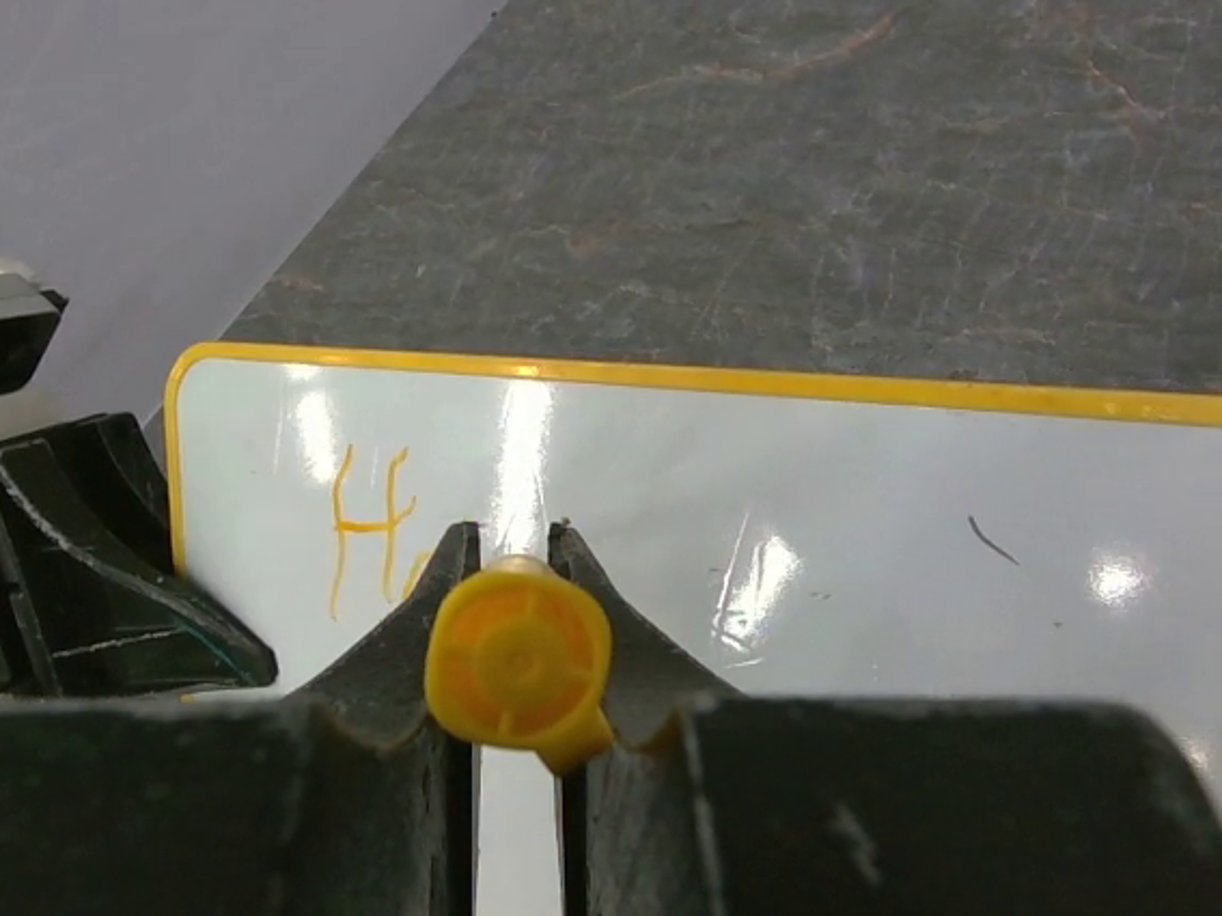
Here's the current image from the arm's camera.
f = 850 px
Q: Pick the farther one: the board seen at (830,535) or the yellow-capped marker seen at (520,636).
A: the board
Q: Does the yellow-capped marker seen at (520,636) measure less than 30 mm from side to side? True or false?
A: true
